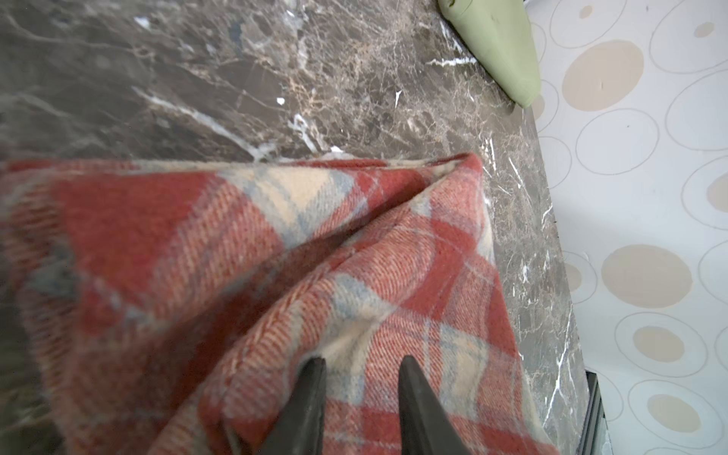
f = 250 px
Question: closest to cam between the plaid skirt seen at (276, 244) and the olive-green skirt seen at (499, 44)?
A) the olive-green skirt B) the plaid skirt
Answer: B

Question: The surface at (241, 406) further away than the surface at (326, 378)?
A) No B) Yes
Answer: A

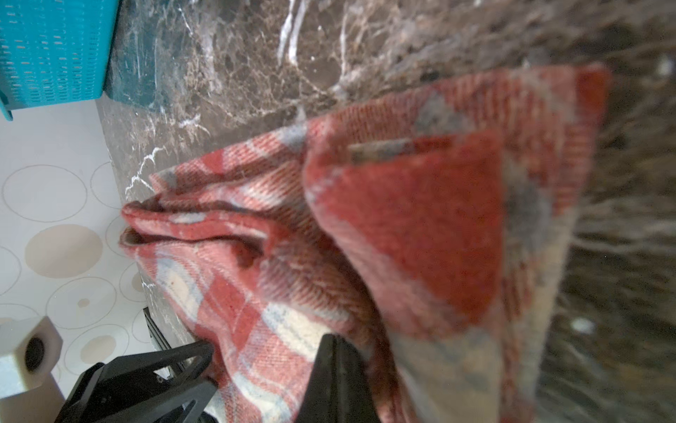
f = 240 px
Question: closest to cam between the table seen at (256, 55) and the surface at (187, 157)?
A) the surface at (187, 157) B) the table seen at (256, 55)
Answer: B

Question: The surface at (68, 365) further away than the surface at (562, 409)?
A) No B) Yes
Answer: B

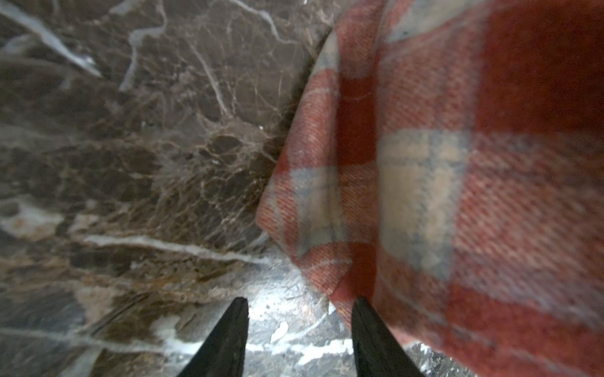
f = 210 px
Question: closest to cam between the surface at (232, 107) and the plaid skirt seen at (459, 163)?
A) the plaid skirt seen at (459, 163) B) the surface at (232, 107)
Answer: A

